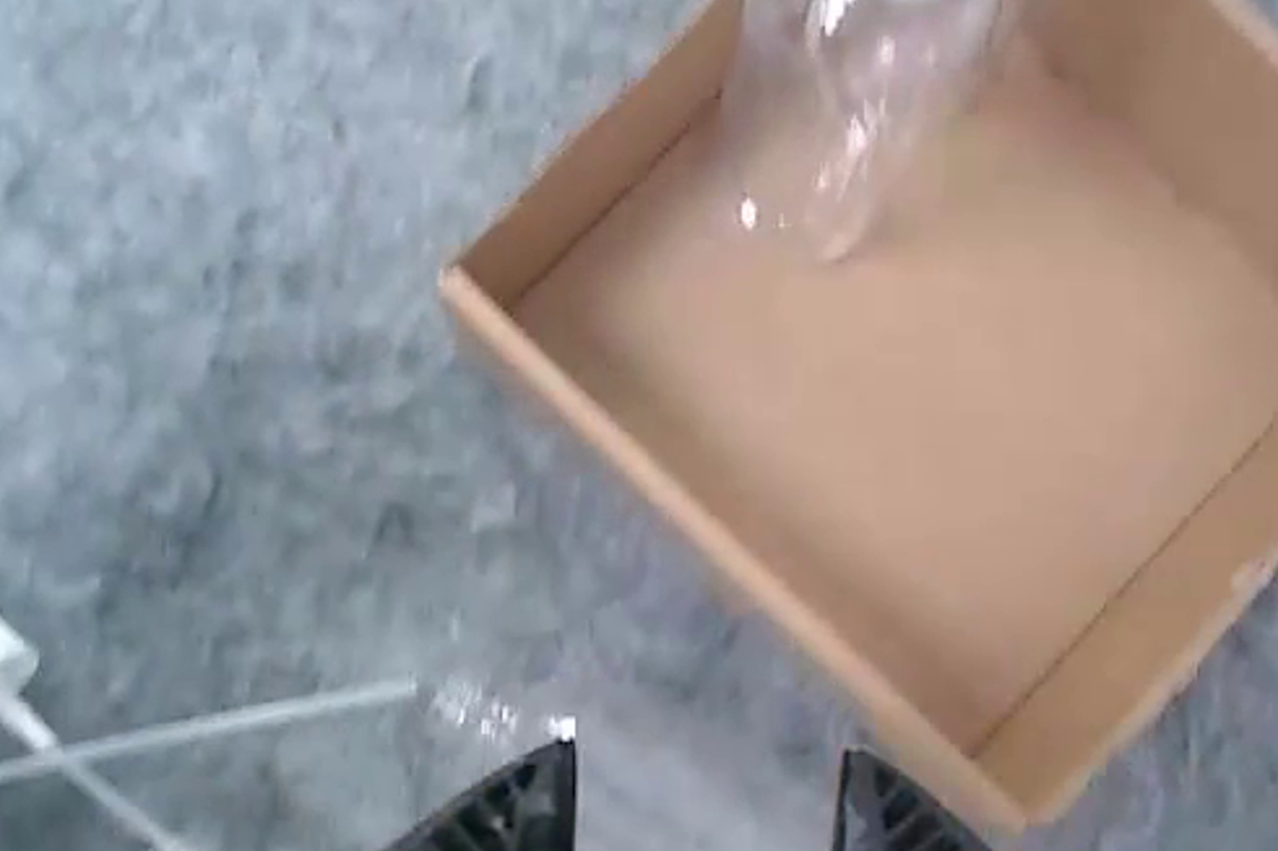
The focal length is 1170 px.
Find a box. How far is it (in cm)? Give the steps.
Location: (717, 560)
Opposite edges: (719, 571), (1271, 26)
Size in the image = √((1271 - 719)² + (571 - 26)²) = 776 px
True size ≈ 16.4 cm
Depth = focal length · true size / size in the image = 1170 · 16.4 / 776 = 24.7 cm
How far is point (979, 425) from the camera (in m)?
0.285
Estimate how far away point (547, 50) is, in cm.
28.1
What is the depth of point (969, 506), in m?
0.284
